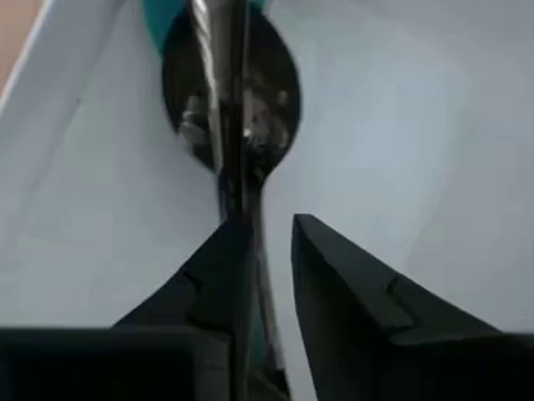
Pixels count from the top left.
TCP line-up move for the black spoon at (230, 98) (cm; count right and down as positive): [-1, -3]
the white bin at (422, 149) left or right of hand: right
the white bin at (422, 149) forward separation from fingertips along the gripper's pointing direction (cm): 6
